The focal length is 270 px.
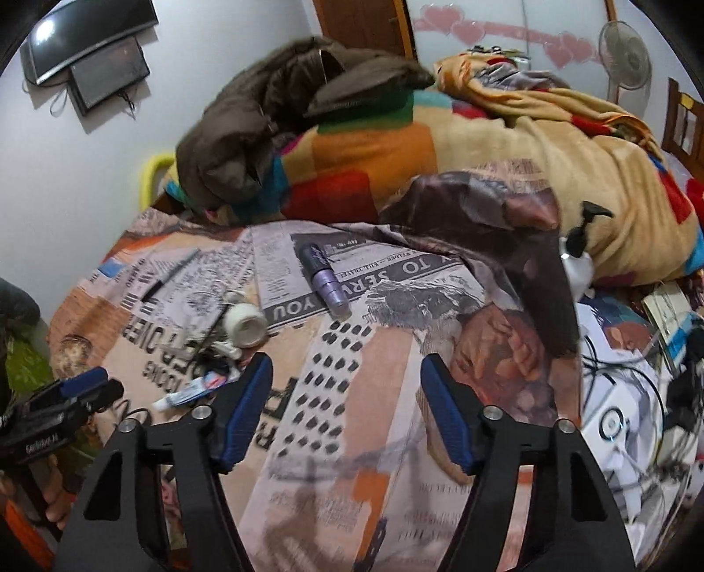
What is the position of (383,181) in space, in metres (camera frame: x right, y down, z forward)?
(0.053, -0.148, 0.343)

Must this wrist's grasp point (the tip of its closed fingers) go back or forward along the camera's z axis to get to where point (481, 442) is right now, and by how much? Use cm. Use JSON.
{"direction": "back", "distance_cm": 6.7}

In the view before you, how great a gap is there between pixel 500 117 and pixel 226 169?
0.480 metres

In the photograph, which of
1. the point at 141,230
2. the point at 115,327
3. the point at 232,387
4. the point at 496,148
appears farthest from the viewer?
the point at 141,230

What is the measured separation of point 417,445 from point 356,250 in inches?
8.28

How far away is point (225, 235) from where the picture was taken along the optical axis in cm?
39.6

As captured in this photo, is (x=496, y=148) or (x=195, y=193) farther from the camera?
(x=195, y=193)

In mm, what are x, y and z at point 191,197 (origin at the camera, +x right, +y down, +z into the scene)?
(-274, -168, 411)

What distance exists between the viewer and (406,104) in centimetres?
36.0

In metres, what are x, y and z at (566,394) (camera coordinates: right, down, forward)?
(0.237, 0.109, 0.201)

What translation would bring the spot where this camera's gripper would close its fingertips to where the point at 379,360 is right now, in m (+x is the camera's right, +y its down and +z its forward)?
(0.028, 0.021, 0.089)

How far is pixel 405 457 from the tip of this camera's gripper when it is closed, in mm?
101

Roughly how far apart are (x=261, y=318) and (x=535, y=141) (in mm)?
442

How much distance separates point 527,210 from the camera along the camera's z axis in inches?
9.88

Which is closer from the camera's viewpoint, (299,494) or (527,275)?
(299,494)

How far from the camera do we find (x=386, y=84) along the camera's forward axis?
0.329m

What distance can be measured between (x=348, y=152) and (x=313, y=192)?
8.3 centimetres

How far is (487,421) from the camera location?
66mm

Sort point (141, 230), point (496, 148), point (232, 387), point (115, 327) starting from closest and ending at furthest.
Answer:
point (232, 387)
point (496, 148)
point (115, 327)
point (141, 230)

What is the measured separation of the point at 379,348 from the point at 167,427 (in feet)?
0.602

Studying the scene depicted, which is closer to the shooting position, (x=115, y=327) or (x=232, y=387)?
(x=232, y=387)

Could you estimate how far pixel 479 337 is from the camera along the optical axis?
0.235 meters

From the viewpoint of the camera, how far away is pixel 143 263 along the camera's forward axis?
16.92 inches

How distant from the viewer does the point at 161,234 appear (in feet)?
1.865

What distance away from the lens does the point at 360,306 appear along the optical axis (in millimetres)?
257

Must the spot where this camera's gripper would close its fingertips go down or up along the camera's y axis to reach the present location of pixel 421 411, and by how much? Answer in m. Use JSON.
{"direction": "down", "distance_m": 0.054}

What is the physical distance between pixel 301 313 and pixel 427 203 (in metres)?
0.202
